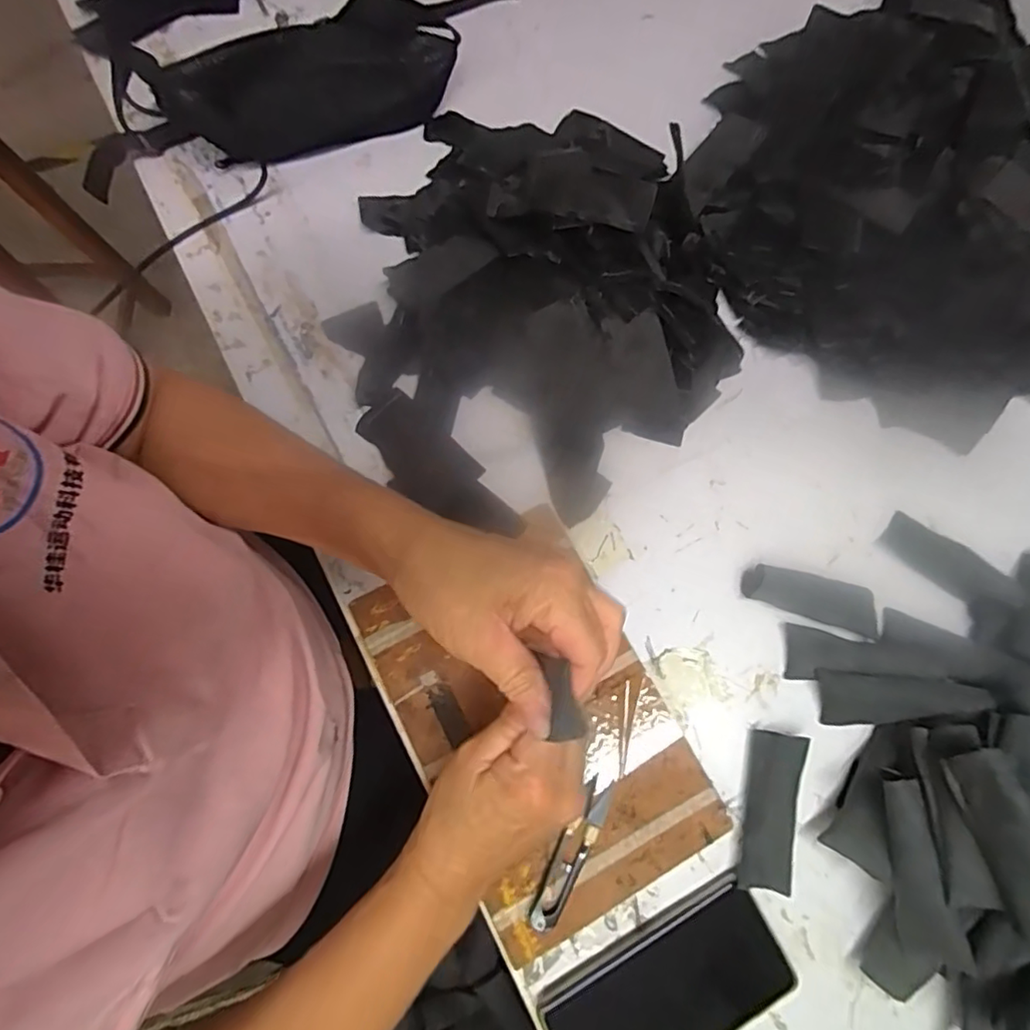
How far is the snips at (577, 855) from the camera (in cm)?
39.5
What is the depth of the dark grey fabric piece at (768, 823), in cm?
41.3
